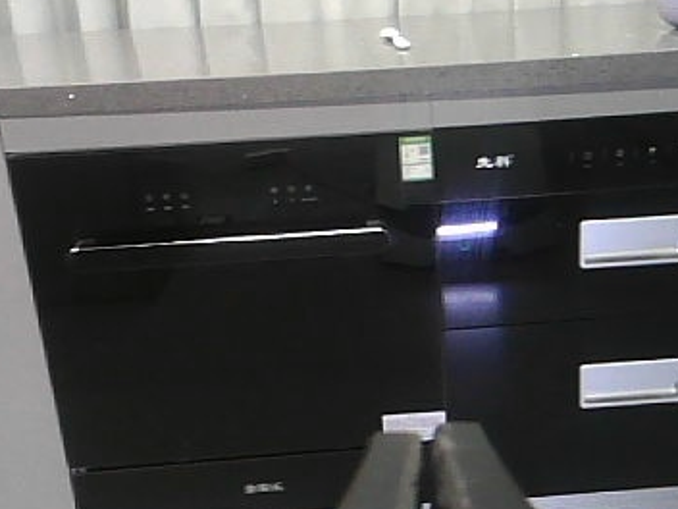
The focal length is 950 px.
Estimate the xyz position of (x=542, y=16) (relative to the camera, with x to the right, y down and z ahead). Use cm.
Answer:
(37.5, -44.0, 175.2)

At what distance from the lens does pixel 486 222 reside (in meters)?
1.380

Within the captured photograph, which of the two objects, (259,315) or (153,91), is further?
(259,315)

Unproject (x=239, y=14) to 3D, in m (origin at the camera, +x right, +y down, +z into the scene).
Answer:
(-0.190, -0.462, 1.878)

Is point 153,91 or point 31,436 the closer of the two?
point 153,91

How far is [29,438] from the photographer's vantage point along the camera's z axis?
58.43 inches

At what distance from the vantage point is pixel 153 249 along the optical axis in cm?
137.3

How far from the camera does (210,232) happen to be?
4.467ft

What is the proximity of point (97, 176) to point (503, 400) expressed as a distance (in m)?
0.686

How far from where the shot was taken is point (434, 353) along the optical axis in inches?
57.21

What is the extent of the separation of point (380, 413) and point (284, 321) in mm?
224

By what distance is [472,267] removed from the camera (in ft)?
4.605

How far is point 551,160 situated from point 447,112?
0.545 ft

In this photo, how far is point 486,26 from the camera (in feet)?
5.389

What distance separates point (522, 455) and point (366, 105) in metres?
0.625

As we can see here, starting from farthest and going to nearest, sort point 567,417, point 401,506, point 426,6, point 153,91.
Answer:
point 426,6 > point 567,417 > point 153,91 > point 401,506

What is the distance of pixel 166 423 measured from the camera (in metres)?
1.476

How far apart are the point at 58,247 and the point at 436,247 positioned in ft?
1.733

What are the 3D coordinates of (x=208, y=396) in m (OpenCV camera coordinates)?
(-0.193, 0.212, 1.462)

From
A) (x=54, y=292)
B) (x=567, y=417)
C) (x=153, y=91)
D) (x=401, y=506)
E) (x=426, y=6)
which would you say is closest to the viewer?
(x=401, y=506)

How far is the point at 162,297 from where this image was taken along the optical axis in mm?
1395

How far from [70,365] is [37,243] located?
19.0cm

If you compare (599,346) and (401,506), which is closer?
(401,506)
